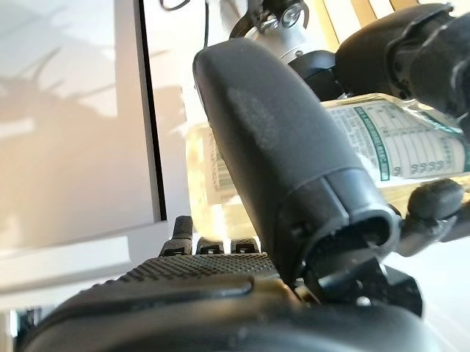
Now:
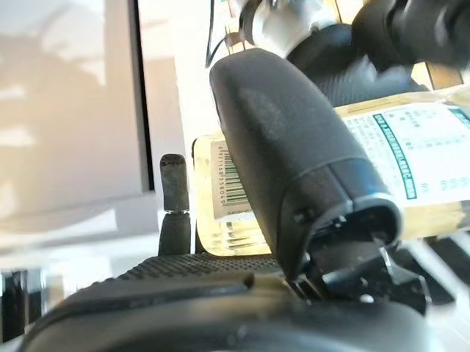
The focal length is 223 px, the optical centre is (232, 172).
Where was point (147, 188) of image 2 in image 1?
[159, 218]
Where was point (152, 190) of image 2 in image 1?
[164, 220]
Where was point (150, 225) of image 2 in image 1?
hidden
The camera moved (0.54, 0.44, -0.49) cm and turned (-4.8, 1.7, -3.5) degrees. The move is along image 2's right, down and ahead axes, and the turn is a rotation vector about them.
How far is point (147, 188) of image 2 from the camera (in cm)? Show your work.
Match in image 1: (159, 218)
Lens distortion: small
Corrected for the turn = (159, 218) rotated by (4.8, -1.7, 3.5) degrees = (150, 194)
Shift in y = 194 - 188 = 6 px, too small to triangulate
Depth ≈ 28.1 cm
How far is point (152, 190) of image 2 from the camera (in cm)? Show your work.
Match in image 1: (164, 220)
Lens distortion: small
Corrected for the turn = (164, 220) rotated by (4.8, -1.7, 3.5) degrees = (155, 197)
Shift in y = 197 - 190 = 7 px, too small to triangulate
Depth ≈ 27.8 cm
